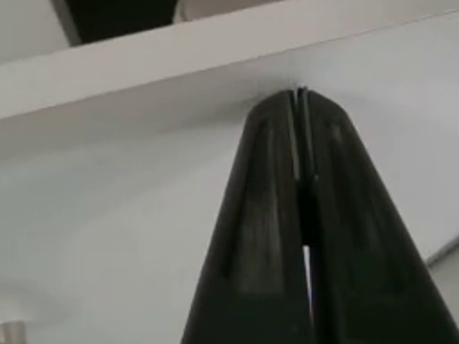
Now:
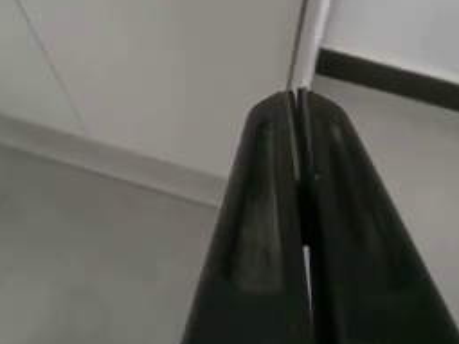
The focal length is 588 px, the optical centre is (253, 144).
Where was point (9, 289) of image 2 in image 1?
out of view
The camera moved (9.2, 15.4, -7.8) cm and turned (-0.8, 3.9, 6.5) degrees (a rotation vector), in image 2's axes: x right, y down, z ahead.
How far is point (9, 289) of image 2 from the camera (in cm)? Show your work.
Same point in image 1: out of view, so can't triangulate
Depth ~ 96.8 cm
